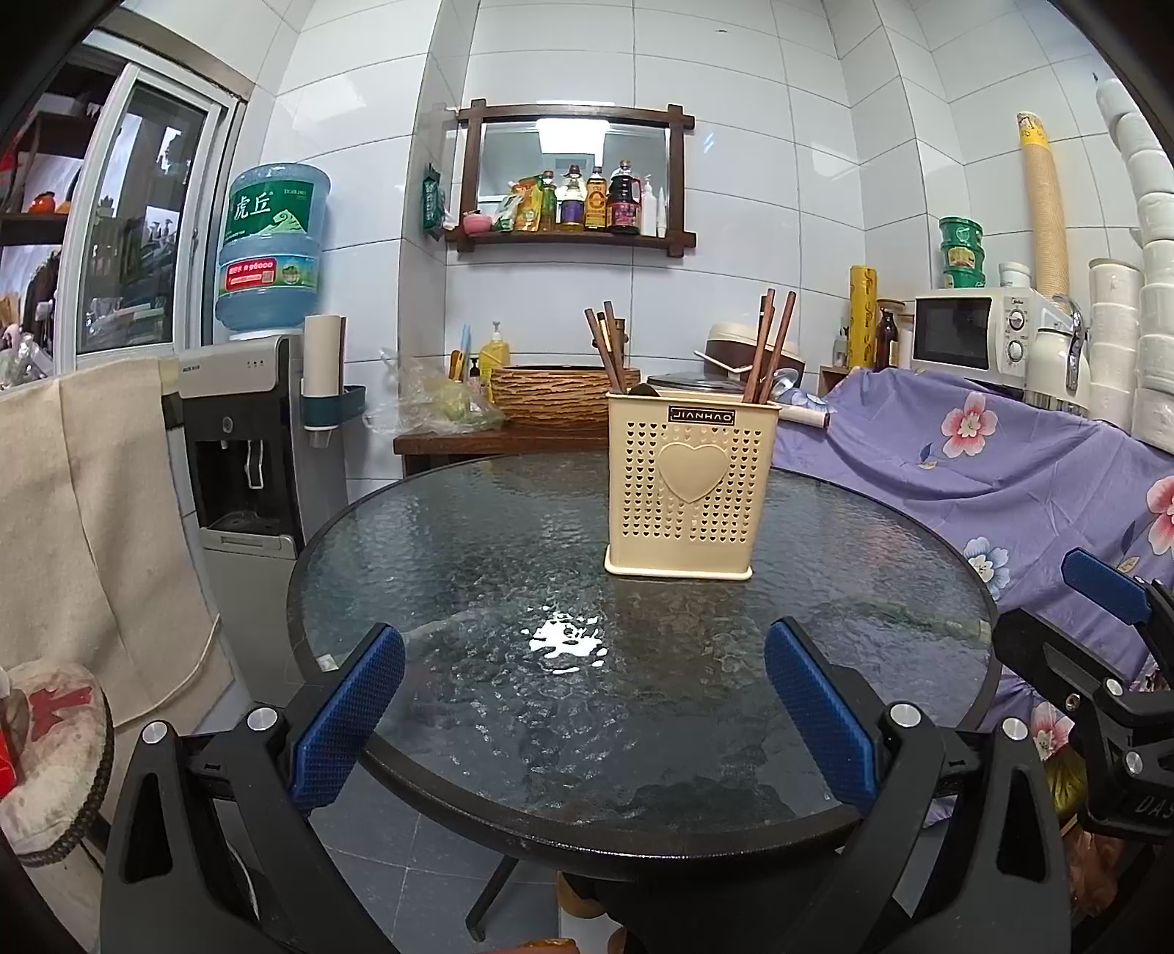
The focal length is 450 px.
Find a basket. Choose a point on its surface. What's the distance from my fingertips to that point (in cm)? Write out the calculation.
Where the fingertips would meet: at (585, 611), depth ≈ 13.1 cm
Basket: at (687, 461), depth ≈ 35.3 cm
Ahead = object depth − fingertip depth = 35.3 − 13.1 = 22.2 cm
Right of the fingertips ≈ 8.1 cm
Down from the fingertips ≈ -6.0 cm
Total distance = √(ahead² + right² + down²) = √(22.2² + 8.1² + (-6.0)²) = 24.4 cm
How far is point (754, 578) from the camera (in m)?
0.390
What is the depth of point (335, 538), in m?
0.437
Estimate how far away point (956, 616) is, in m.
0.299
